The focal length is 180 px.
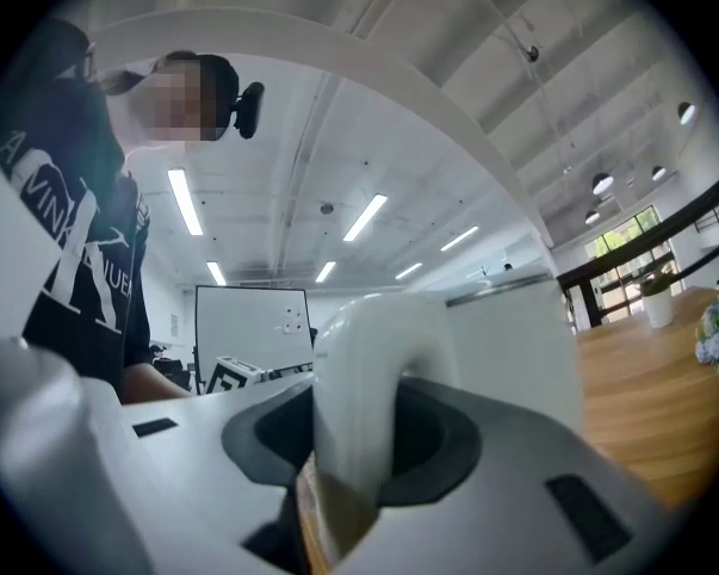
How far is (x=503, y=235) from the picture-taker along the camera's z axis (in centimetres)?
437.1

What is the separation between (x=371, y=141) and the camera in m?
2.317

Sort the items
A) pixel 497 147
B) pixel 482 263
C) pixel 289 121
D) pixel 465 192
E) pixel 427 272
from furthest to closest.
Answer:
pixel 427 272 → pixel 482 263 → pixel 465 192 → pixel 497 147 → pixel 289 121

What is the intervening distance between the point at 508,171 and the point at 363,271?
18.117 feet

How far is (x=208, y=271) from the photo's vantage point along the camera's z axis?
4.015 meters

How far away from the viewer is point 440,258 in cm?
632.2

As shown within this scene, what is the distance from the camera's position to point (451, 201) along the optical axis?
4.159 metres

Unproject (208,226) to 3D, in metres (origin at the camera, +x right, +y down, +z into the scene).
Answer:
(-2.917, -1.173, 2.743)

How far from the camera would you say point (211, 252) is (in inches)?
135.23

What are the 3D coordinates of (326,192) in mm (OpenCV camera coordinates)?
(-628, -1792, 3124)

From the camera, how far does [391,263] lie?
698.2 centimetres

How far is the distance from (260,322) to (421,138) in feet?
11.801

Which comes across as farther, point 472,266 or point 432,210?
point 472,266

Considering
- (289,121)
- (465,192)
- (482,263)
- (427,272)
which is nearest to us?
(289,121)

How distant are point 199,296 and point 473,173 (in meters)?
5.270

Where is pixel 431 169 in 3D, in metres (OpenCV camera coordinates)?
(1.448, -2.355, 3.095)

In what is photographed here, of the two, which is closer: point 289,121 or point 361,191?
point 289,121

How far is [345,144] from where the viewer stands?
228.4 centimetres

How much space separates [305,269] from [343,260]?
1.315 m

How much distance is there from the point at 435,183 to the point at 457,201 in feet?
3.829

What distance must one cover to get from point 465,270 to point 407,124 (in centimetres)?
465.3

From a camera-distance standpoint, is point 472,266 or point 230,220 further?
point 472,266

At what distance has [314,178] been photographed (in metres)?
2.722
